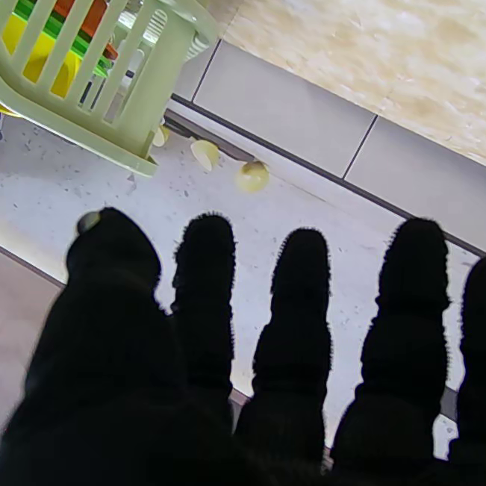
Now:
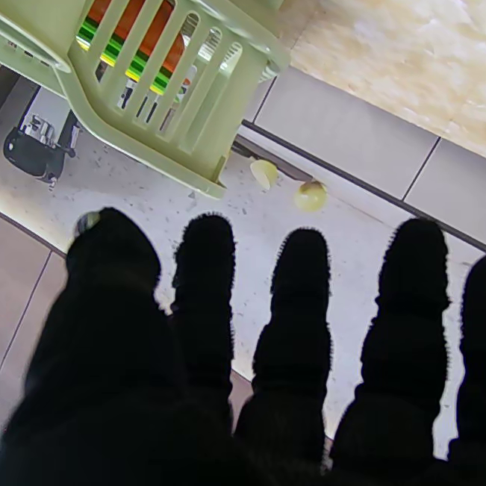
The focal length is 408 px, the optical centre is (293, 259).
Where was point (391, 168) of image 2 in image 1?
[330, 146]
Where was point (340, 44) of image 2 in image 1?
[273, 17]
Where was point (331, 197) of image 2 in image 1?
[274, 177]
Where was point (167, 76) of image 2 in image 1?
[86, 40]
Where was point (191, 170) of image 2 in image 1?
[119, 146]
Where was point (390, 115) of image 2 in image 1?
[329, 93]
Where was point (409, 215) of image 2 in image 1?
[352, 194]
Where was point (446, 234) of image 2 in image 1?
[387, 211]
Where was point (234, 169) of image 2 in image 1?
[174, 149]
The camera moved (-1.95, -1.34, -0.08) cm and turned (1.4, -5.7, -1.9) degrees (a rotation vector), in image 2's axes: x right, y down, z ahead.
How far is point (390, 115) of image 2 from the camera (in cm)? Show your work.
Match in image 1: (329, 93)
Lens distortion: small
With the camera's turn undone = (329, 93) rotated by (-1.4, 5.7, 1.9) degrees = (375, 104)
Disparity in x = 375 - 390 = -15 px
Pixels from centre = 375 - 293 = 82 px
Depth = (focal length × move right - pixels from centre × move ahead) / disparity = (408 × (-1.95) - 82 × (-0.08)) / (-15) = (-795.6 - (-6.56)) / (-15) = -789.04 / (-15) = 52.6 cm
